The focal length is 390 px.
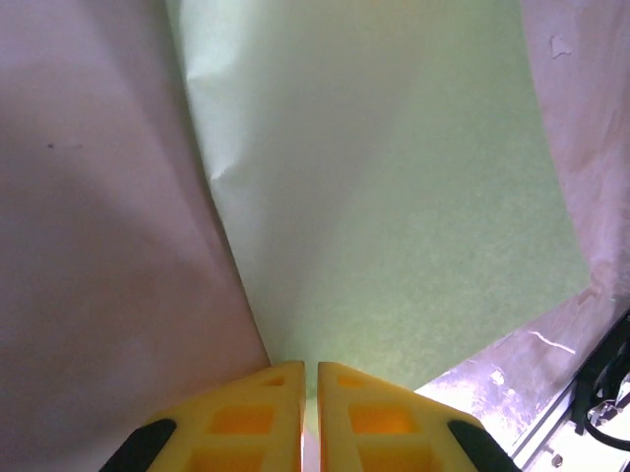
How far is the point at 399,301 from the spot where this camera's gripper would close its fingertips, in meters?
0.03

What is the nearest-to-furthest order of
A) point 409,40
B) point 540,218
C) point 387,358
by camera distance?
point 409,40 → point 387,358 → point 540,218

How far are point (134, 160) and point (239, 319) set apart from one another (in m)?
0.04

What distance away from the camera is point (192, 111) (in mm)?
65

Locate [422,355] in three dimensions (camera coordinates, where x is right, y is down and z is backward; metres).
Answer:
(0.037, 0.037, -0.124)

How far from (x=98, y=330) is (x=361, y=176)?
0.204 ft

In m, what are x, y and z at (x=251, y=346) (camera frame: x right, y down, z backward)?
(-0.013, 0.024, -0.087)

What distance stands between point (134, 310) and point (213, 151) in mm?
31

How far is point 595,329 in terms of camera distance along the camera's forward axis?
26.7 centimetres

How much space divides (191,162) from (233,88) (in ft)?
0.05

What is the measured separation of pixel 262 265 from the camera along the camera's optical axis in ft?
0.27

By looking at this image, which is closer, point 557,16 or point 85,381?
point 85,381

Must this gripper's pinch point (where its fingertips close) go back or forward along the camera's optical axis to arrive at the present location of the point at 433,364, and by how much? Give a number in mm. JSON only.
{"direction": "forward", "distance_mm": 36}

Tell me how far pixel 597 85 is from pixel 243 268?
169 millimetres

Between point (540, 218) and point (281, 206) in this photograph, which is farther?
point (540, 218)

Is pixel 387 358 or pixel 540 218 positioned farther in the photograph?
pixel 540 218

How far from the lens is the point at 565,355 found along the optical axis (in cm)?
24.2

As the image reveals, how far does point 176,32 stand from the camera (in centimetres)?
6.0

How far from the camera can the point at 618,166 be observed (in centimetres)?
20.2

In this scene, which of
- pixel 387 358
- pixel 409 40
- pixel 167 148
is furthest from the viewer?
pixel 387 358

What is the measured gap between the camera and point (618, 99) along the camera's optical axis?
17.6cm

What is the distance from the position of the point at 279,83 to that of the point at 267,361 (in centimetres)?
6.1

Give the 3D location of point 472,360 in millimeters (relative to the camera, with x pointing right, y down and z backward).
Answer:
(67, 50, -158)

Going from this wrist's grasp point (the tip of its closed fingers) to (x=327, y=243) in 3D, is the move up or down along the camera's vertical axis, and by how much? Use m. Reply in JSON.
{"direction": "up", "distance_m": 0.033}

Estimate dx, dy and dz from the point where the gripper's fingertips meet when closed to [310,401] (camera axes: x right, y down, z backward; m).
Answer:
(0.000, 0.006, -0.002)

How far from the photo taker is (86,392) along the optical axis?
6.7 centimetres

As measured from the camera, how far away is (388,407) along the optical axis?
7.1cm
